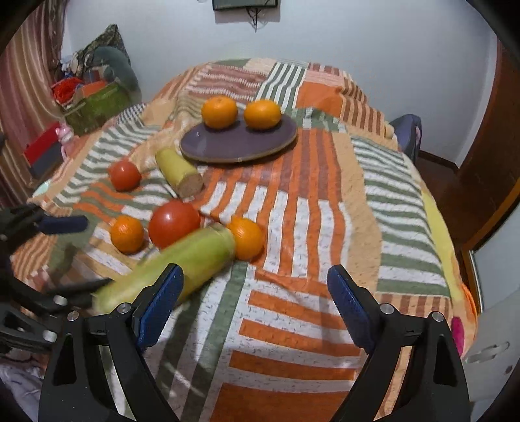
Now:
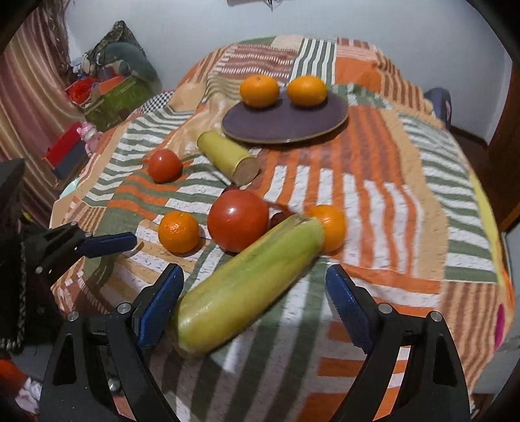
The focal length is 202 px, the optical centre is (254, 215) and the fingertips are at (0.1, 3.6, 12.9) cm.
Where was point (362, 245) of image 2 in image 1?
[282, 254]
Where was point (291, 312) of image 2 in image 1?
[208, 306]
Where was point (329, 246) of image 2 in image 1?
[241, 254]
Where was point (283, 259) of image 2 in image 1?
[192, 262]
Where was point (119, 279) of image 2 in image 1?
[76, 271]
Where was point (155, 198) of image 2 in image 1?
[113, 204]
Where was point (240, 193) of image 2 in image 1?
[178, 204]
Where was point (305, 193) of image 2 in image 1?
[237, 208]
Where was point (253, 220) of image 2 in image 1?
[182, 228]
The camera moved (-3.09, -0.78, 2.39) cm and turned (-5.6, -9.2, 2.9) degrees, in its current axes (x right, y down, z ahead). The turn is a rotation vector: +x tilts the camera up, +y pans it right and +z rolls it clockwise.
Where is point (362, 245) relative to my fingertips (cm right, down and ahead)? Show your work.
Match in image 1: (282, 254)
Lens distortion: too large to triangulate
Depth by eye ≈ 13.3 cm
Right of the camera ≈ 8.1 cm
Down from the camera ≈ 2.2 cm
From the fingertips = (right, down, depth) − fingertips = (8.1, 2.2, 13.3) − (0.1, 3.6, 12.9) = (8.0, -1.4, 0.4) cm
Would closing now pinch that exact spot? no
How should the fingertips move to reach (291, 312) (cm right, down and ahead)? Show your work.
Match in image 1: (208, 306)
Lens distortion: too large to triangulate
Depth by eye ≈ 11.2 cm
Right of the camera ≈ 2.3 cm
Down from the camera ≈ 6.0 cm
From the fingertips = (right, down, depth) − fingertips = (2.3, 6.0, 11.2) − (0.1, 3.6, 12.9) = (2.2, 2.4, -1.7) cm
Would closing now pinch that exact spot? maybe
